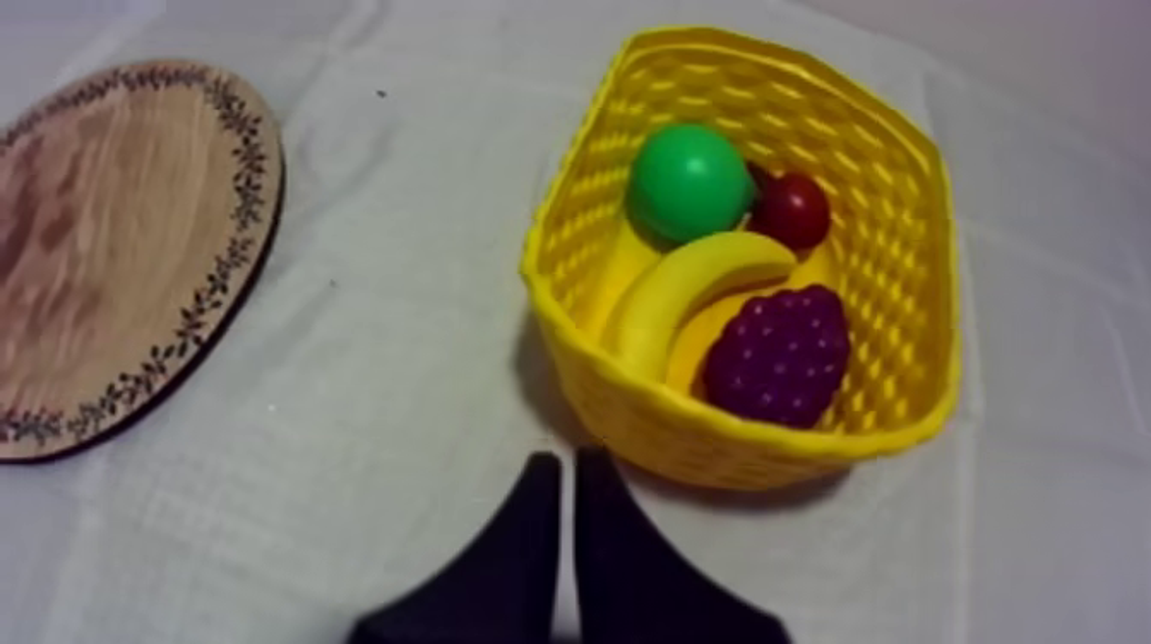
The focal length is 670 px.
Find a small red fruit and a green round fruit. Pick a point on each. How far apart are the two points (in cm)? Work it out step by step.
Small red fruit: at (792, 208), depth ≈ 35.4 cm
Green round fruit: at (689, 182), depth ≈ 33.7 cm
Difference in the image plane ≈ 6.1 cm
Depth difference = 35.4 − 33.7 = 1.7 cm
Straight-line distance = √(difference in the image plane² + depth difference²) = √(6.1² + 1.7²) = 6.3 cm
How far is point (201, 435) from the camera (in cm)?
27.8
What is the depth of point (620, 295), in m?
0.341
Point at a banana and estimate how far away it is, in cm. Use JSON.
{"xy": [694, 283], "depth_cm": 32.4}
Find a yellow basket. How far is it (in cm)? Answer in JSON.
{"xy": [737, 449], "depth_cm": 22.5}
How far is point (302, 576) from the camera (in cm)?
25.6
